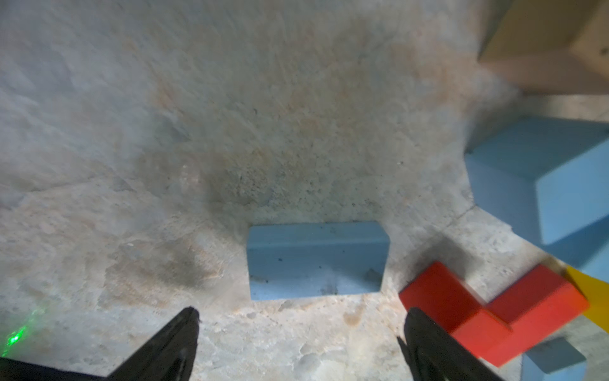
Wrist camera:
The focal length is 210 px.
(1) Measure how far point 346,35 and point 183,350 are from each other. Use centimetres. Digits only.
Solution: 12.4
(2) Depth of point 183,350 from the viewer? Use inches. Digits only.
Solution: 3.2
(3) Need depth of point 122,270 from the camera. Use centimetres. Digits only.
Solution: 10.2
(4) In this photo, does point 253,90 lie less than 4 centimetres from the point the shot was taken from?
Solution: No.
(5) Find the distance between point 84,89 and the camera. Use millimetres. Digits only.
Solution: 73
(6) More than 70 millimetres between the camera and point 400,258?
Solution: Yes.
